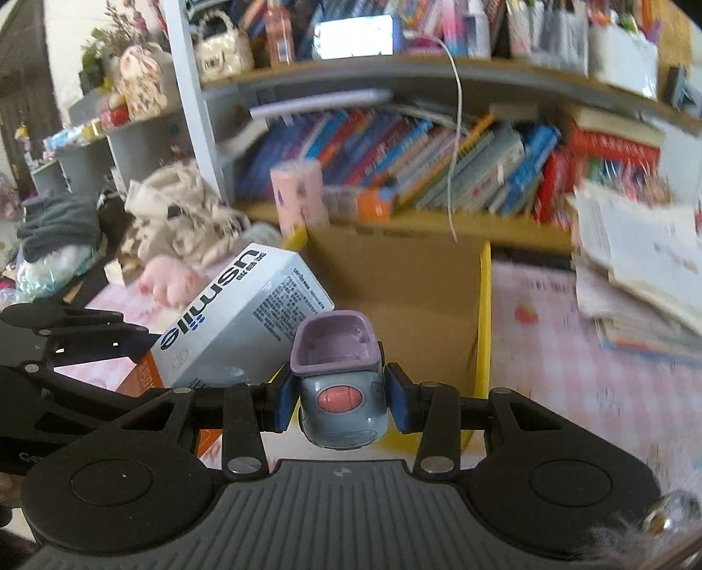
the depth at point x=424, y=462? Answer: 5.6 centimetres
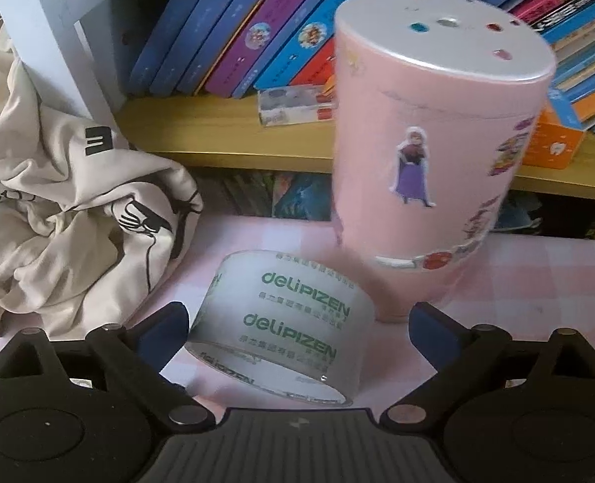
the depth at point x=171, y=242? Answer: 21.9 centimetres
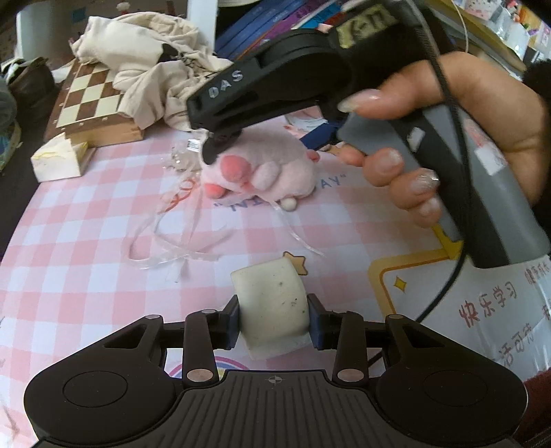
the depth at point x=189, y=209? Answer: 22.4 centimetres
